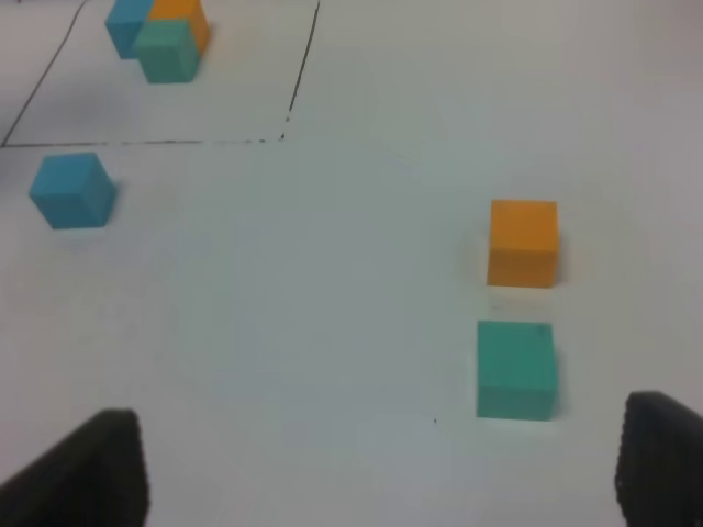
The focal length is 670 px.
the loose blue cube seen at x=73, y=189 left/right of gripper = Left.
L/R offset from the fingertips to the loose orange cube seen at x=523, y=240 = Right: 4.3 inches.
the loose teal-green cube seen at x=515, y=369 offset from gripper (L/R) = Right: 3.5 inches.
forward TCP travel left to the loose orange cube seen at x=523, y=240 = 11.0 inches.
